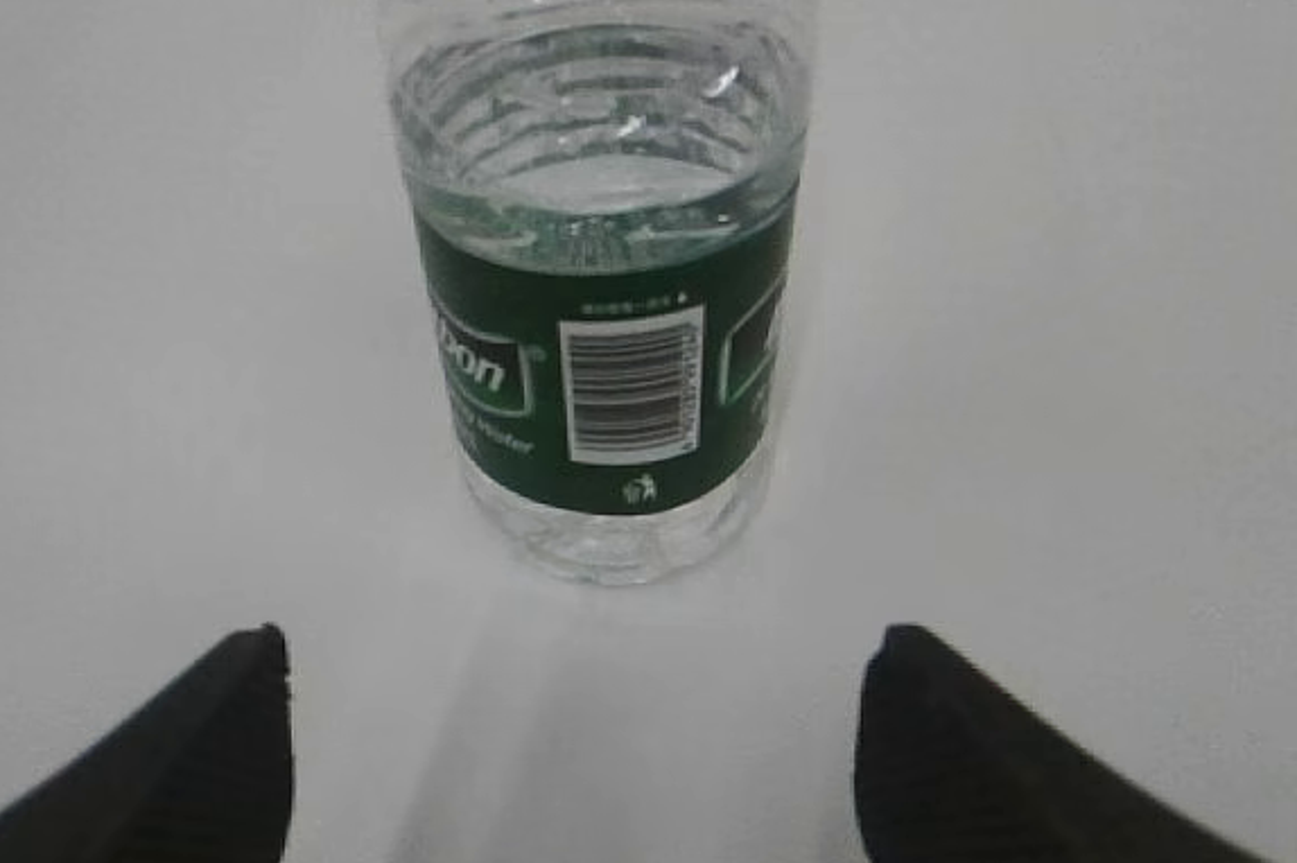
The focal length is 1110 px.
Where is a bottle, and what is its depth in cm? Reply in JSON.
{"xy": [602, 91], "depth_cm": 14.3}
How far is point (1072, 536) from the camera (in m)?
0.21
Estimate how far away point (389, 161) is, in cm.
31.8
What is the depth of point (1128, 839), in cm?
7.8
